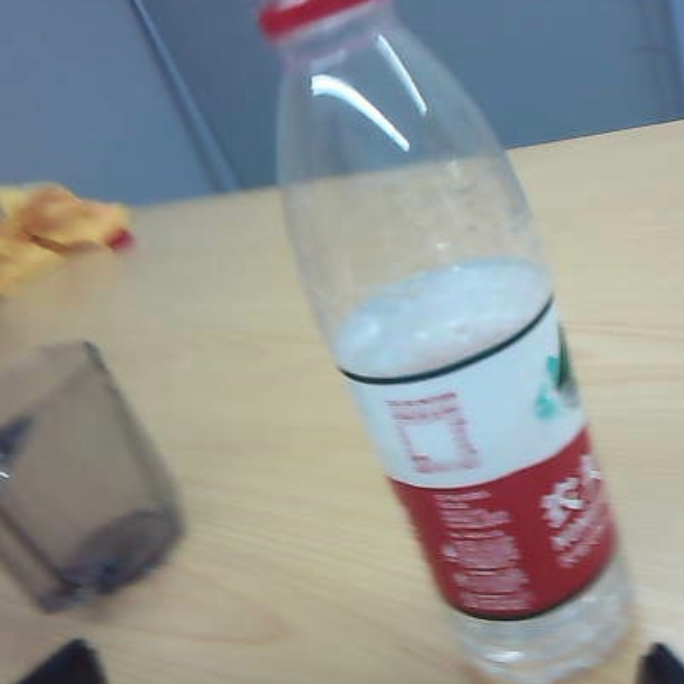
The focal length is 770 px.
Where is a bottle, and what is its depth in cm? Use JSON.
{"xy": [423, 270], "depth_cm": 18.1}
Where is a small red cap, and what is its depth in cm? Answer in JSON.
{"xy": [321, 0], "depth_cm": 16.3}
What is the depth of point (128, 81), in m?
2.242
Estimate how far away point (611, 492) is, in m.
0.322
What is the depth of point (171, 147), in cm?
237.1
